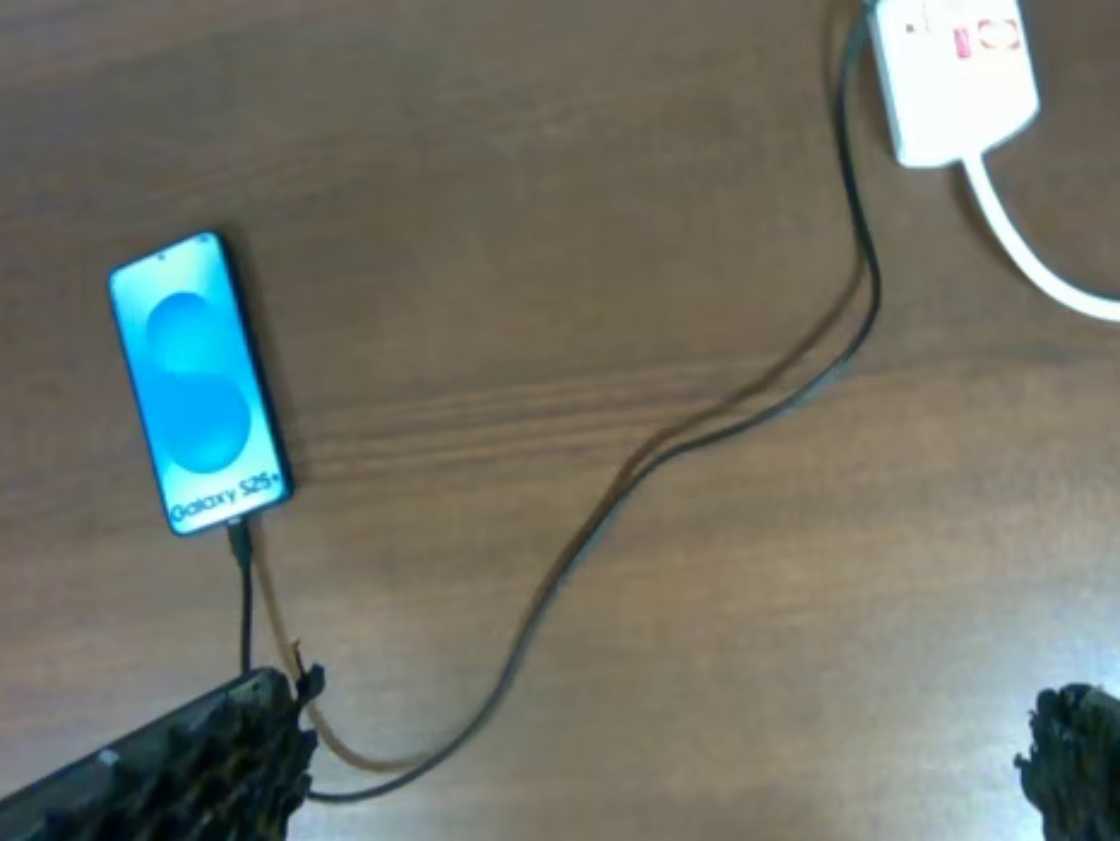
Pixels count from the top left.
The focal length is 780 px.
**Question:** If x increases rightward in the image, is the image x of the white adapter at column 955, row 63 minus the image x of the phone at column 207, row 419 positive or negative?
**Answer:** Positive.

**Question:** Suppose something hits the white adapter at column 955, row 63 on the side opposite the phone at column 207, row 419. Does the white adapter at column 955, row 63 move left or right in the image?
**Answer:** Left.

